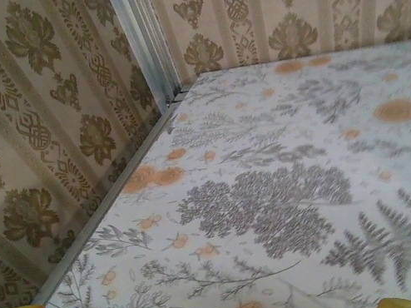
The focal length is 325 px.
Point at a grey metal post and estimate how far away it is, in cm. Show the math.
Location: (143, 41)
Edges: (135, 57), (166, 43)
Apparent size = sqrt((166 - 135)**2 + (57 - 43)**2) = 34 px
True size ~ 5.6 cm
Depth = focal length * true size / apparent size = 325 * 5.6 / 34 = 53.5 cm
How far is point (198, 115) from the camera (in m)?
0.437
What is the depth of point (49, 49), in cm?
37.6
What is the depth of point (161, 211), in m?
0.323
